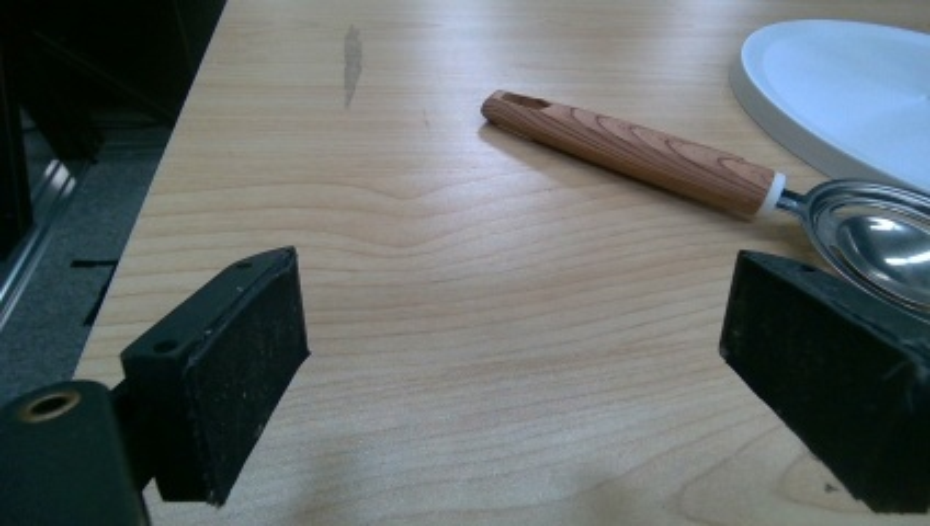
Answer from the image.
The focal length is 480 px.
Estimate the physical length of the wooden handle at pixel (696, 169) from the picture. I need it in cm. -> 12.0
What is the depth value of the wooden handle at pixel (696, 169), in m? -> 0.177
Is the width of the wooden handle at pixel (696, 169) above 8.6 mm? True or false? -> True.
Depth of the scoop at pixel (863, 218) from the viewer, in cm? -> 17.3
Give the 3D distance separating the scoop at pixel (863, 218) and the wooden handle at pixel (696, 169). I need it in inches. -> 2.5
